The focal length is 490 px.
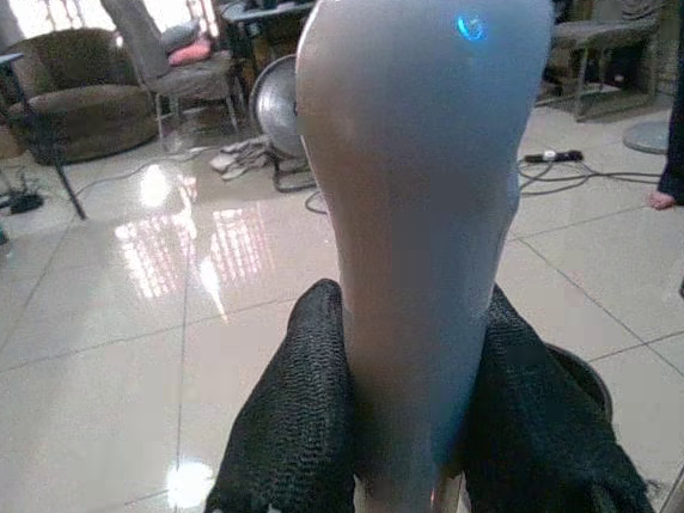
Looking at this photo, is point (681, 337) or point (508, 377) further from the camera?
point (681, 337)

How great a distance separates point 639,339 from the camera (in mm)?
1092

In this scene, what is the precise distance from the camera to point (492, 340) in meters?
0.070

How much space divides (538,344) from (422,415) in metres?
0.020

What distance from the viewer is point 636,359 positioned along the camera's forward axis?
1044 millimetres

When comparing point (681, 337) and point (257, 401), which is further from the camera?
point (681, 337)

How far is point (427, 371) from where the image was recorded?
62 mm

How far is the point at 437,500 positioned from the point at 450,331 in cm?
3.8

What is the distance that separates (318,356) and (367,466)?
24 mm

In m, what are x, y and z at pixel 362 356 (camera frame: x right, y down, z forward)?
(0.003, 0.014, 0.065)

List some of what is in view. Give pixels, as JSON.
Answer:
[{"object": "broom handle", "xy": [426, 221]}]

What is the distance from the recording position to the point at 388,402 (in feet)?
0.216

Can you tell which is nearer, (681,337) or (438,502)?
(438,502)

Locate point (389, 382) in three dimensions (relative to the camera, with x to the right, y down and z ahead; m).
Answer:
(0.006, 0.017, 0.064)

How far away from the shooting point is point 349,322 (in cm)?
6.5

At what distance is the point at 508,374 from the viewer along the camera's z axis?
0.210ft

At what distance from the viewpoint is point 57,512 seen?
37.19 inches

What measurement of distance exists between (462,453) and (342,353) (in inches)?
1.05
